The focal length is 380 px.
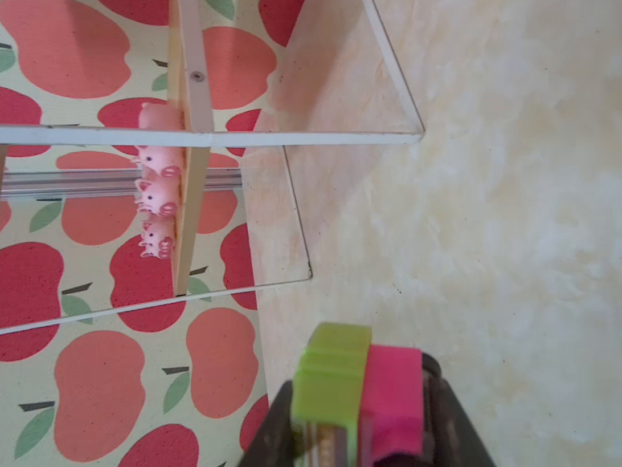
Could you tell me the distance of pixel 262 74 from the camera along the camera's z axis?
615mm

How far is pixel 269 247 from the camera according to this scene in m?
0.699

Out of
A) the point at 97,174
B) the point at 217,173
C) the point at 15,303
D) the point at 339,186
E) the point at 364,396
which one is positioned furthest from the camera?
the point at 217,173

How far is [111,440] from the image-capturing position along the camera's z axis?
74.0 cm

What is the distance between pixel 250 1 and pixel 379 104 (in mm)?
275

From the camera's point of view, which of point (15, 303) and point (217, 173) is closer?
point (15, 303)

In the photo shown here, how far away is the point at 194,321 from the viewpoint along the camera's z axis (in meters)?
0.834

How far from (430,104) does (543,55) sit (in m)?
0.093

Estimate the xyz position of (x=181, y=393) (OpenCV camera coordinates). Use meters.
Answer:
(-0.230, 0.269, 0.791)

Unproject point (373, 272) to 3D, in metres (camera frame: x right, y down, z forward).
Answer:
(0.062, 0.033, 0.365)

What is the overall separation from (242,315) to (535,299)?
72.1 cm

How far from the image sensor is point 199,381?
31.71 inches

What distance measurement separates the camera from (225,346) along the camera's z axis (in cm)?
83.7

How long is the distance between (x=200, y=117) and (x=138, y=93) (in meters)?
0.482

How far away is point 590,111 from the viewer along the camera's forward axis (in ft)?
0.526

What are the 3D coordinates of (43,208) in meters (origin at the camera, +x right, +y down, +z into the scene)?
(-0.502, -0.053, 0.804)

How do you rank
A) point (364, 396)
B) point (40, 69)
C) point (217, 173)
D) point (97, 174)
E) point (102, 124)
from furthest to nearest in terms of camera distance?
point (217, 173), point (97, 174), point (102, 124), point (40, 69), point (364, 396)

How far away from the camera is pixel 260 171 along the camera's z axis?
718 millimetres

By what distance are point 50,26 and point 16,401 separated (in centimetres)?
54.9

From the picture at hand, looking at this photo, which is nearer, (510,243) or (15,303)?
(510,243)

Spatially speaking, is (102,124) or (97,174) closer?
(102,124)

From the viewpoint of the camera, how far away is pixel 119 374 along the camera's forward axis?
0.768 m

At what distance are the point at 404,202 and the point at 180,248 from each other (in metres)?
0.202
